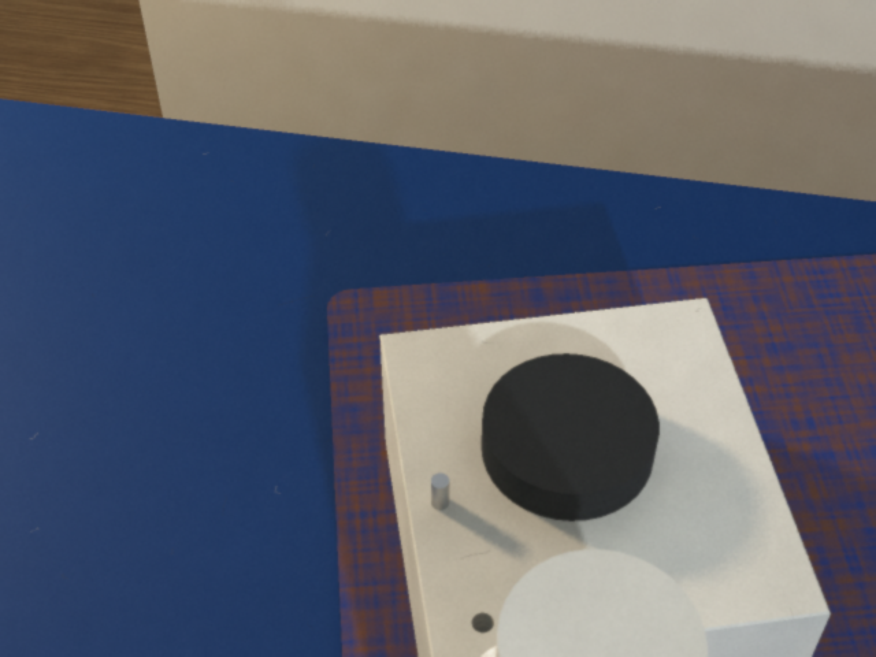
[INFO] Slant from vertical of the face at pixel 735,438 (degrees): 90
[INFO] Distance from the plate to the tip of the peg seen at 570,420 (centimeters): 1
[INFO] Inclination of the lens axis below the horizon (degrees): 48
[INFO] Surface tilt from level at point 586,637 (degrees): 0
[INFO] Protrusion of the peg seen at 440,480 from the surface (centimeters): 1
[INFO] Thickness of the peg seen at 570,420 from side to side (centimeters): 4
